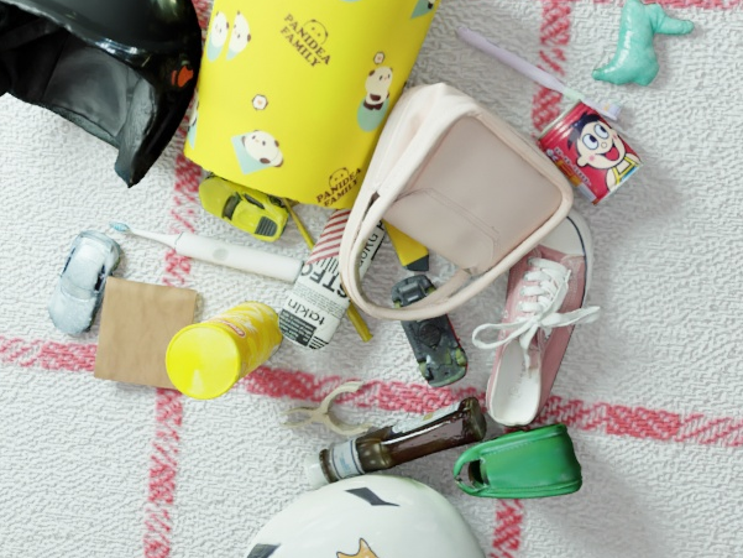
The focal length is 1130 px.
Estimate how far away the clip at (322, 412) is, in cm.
122.5
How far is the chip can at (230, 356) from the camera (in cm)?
114.5
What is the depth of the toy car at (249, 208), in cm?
122.1
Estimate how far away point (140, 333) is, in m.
1.24
